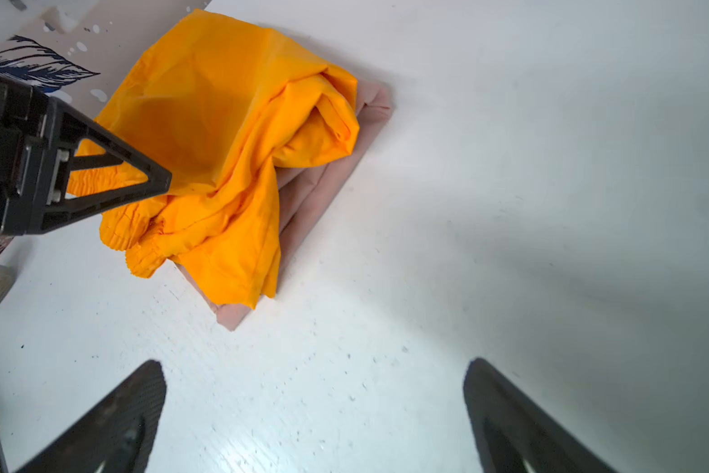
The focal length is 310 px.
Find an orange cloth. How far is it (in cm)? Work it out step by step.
Location: (230, 105)
Edges: (147, 277), (279, 33)
Apparent size = sqrt((279 - 147)**2 + (277 - 33)**2) = 277 px
Actual size ~ 25.7 cm
Distance = focal length * actual size / apparent size = 310 * 25.7 / 277 = 28.8 cm
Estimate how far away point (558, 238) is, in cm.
21.1
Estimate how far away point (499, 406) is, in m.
0.08
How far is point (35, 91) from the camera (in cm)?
19.0
